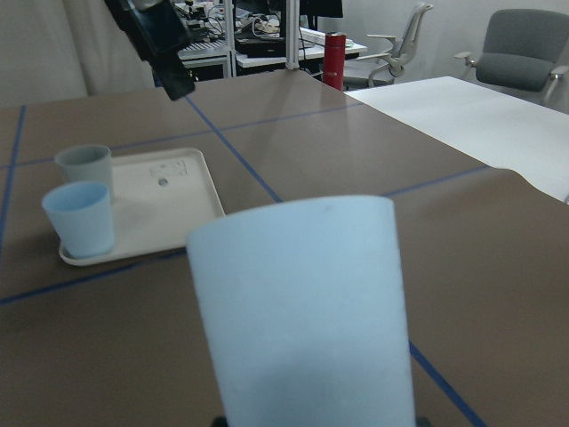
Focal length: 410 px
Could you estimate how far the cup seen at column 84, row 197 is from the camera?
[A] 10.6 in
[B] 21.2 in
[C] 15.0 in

B

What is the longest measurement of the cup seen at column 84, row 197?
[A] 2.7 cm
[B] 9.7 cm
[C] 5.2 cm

B

